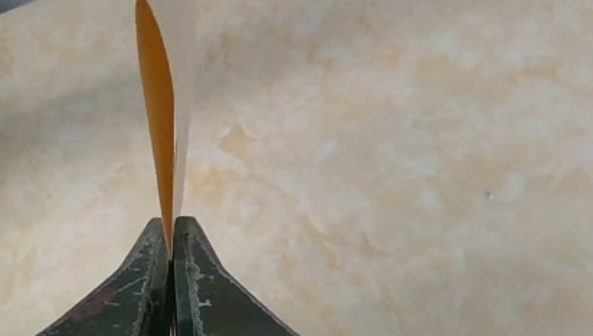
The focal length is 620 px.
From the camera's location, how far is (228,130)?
1.774 ft

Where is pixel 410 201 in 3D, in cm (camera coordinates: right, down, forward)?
(8.0, 2.4, 47.5)

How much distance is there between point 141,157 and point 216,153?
6.9 centimetres

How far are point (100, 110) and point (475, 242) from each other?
1.152 feet

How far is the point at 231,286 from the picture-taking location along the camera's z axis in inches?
3.96

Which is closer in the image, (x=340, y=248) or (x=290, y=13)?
(x=340, y=248)

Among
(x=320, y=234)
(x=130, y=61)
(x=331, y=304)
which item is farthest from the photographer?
(x=130, y=61)

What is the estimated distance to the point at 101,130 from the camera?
22.24 inches

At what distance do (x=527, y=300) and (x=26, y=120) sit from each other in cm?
46.2

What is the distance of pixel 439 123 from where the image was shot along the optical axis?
51.2 cm

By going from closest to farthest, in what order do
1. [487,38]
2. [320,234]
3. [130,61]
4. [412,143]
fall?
1. [320,234]
2. [412,143]
3. [487,38]
4. [130,61]

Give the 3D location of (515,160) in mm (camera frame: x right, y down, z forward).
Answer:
(155, -6, 483)

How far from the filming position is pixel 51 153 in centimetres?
55.7

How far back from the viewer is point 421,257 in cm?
44.9

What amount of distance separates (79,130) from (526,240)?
1.266 feet

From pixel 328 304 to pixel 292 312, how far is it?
2.5cm

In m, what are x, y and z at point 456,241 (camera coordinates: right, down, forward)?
(0.107, 0.050, 0.452)

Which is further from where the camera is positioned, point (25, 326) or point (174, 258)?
point (25, 326)

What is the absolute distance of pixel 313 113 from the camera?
53.8 centimetres

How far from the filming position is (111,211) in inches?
19.99

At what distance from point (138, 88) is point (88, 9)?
0.159 m

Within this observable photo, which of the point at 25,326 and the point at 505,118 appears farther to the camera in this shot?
the point at 505,118

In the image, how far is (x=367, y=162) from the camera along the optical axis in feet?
1.641
